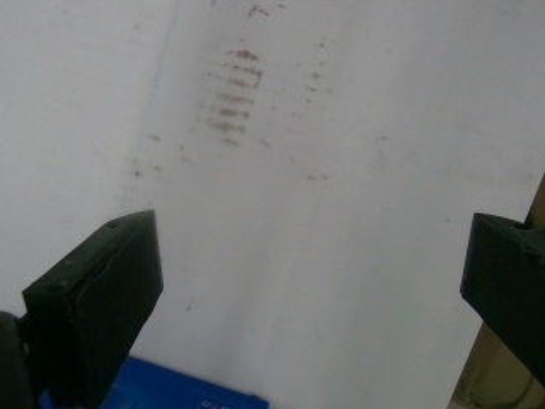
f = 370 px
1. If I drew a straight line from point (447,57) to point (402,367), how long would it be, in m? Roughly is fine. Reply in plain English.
The direct distance between point (447,57) and point (402,367) works out to 0.24 m.
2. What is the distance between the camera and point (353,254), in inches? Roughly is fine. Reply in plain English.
The depth of point (353,254) is 11 in.
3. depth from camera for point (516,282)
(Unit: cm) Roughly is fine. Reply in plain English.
The z-distance from the camera to point (516,282) is 8 cm.
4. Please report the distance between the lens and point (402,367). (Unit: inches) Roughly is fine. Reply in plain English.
Relative to the camera, point (402,367) sits at a depth of 12 in.
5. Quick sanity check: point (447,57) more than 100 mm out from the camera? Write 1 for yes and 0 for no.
1
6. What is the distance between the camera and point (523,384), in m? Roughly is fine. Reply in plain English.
From where the picture was taken, point (523,384) is about 0.36 m away.
